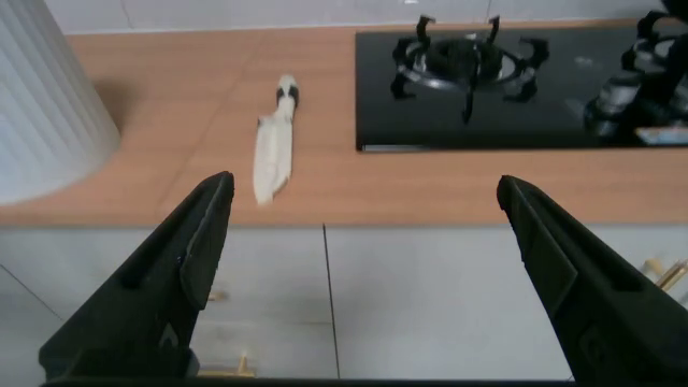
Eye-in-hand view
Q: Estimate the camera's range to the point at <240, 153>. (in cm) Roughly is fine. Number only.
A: 38
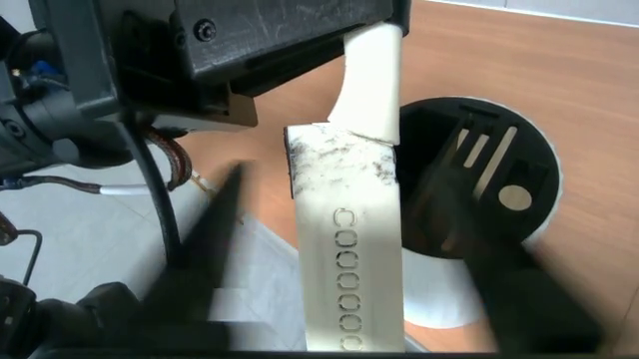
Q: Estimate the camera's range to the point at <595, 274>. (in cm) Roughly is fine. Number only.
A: 34
